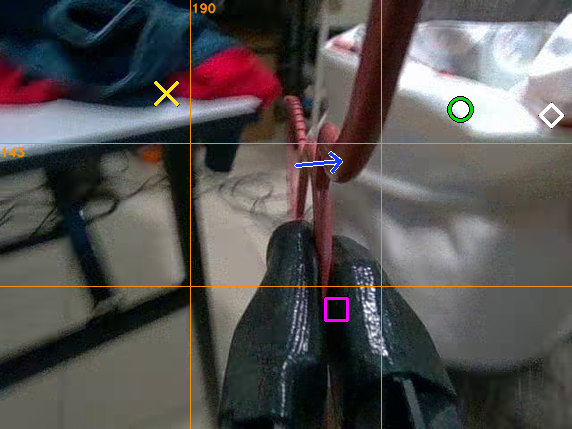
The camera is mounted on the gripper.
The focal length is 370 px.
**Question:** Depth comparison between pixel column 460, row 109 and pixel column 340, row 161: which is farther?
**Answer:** Probably pixel column 460, row 109.

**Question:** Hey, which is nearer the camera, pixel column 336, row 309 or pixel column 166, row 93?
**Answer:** Closer: pixel column 336, row 309

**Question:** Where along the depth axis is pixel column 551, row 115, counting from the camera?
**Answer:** Approximately 261 millimeters.

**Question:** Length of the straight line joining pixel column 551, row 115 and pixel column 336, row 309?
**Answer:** Roughly 279 millimeters.

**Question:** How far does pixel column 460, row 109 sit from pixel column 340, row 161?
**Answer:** They're about 266 millimeters apart.

